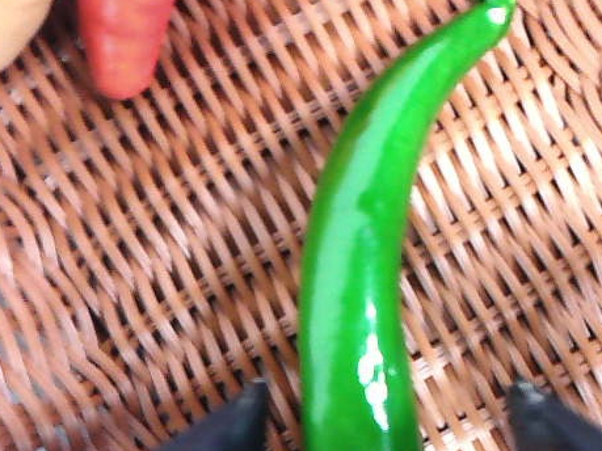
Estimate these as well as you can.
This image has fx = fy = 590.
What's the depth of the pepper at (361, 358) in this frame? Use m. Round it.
It's 0.13 m away.
